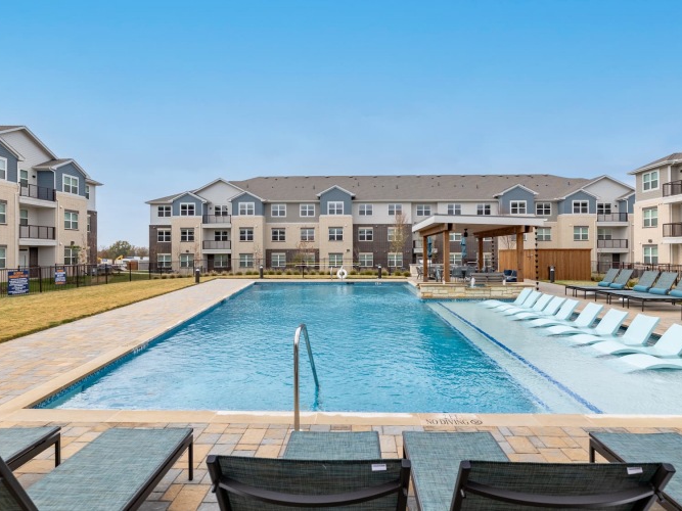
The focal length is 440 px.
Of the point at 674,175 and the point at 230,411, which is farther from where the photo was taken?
the point at 674,175

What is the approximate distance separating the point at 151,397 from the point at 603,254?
163ft

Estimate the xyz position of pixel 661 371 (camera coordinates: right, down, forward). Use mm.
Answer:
(6023, 2185, 8201)

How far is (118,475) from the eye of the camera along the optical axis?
3.19m

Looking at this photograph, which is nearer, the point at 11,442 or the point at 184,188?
the point at 11,442

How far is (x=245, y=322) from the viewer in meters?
15.1

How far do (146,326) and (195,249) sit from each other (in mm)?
35123

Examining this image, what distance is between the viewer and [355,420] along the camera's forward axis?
5362 mm

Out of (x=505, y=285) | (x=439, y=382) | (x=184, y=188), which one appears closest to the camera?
(x=439, y=382)

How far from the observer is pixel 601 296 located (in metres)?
19.5

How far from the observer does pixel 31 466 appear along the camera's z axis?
4227 millimetres

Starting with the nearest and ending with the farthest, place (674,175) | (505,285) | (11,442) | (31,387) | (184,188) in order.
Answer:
(11,442), (31,387), (505,285), (674,175), (184,188)

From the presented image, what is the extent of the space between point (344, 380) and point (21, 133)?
1378 inches

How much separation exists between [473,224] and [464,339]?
10.9m

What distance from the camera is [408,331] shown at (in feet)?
43.6

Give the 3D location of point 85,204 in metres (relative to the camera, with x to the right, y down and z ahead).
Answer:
(-22.07, -4.36, 38.03)

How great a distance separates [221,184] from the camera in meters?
47.7

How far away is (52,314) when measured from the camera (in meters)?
14.6

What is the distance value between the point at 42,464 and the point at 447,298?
18004mm

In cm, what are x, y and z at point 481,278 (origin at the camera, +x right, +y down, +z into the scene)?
(667, 110, 2081)

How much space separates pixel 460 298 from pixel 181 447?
1815cm

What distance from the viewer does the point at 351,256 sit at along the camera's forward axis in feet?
152
